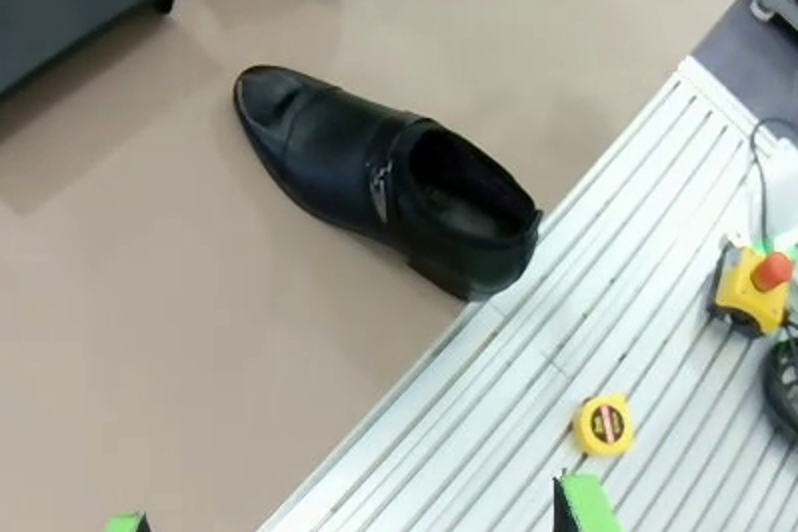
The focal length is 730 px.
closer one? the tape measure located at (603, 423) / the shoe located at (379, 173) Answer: The shoe.
